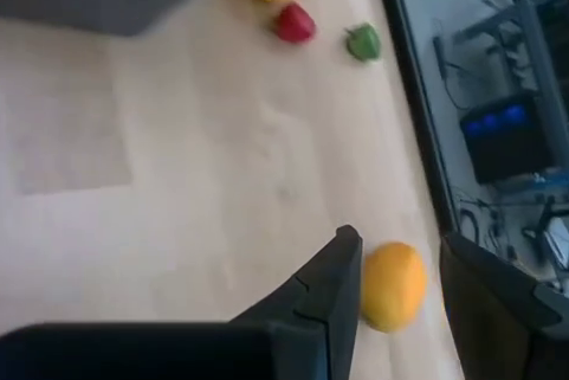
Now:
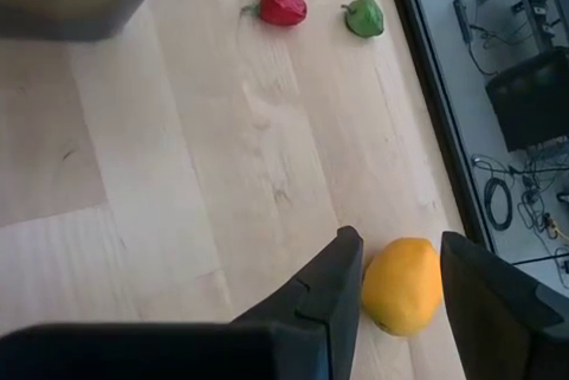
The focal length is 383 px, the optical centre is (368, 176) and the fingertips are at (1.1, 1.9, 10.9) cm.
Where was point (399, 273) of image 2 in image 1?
[387, 271]
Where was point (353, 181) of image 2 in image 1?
[347, 189]
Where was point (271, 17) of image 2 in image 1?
[284, 33]
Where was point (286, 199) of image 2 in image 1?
[289, 198]
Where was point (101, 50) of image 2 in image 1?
[135, 46]
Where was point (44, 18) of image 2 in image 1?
[84, 11]
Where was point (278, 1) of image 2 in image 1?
[291, 19]
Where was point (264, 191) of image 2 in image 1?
[269, 188]
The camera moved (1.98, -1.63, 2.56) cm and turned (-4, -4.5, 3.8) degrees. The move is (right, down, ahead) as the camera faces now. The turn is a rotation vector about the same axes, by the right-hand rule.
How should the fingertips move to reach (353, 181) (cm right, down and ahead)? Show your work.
Same point in image 1: (347, 189)
Lens distortion: small
Corrected for the turn = (347, 189) rotated by (4, 4.5, -3.8) degrees = (377, 163)
Disparity in x = 377 - 353 = 24 px
Pixels from centre = 377 - 368 = 9 px
Depth = (focal length * move right - pixels from centre * move ahead) / disparity = (383 * 1.98 - 9 * 2.56) / 24 = (758.34 - 23.04) / 24 = 735.3 / 24 = 30.6 cm
Right of the camera = (x - centre x) * depth / focal length = (353 - 368) * 30.6 / 383 = -1.2 cm
Down from the camera = (y - centre y) * depth / focal length = (181 - 176) * 30.6 / 383 = 0.4 cm
Offset = (right, down, depth) - fingertips = (-1.2, 0.4, 30.6) - (1.1, 1.9, 10.9) = (-2.3, -1.5, 19.7) cm
Between the fingers? no
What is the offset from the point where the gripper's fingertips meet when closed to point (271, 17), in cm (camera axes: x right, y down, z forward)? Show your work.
Same point in image 1: (284, 33)
Lens distortion: small
Corrected for the turn = (284, 33) rotated by (4, 4.5, -3.8) degrees = (303, 9)
Disparity in x = 303 - 271 = 32 px
Pixels from centre = 303 - 368 = -65 px
Depth = (focal length * move right - pixels from centre * move ahead) / disparity = (383 * 1.98 - (-65) * 2.56) / 32 = (758.34 - (-166.4)) / 32 = 924.74 / 32 = 28.9 cm
Right of the camera = (x - centre x) * depth / focal length = (271 - 368) * 28.9 / 383 = -7.3 cm
Down from the camera = (y - centre y) * depth / focal length = (17 - 176) * 28.9 / 383 = -12.0 cm
Offset = (right, down, depth) - fingertips = (-7.3, -12.0, 28.9) - (1.1, 1.9, 10.9) = (-8.4, -13.9, 18.0) cm
Between the fingers? no
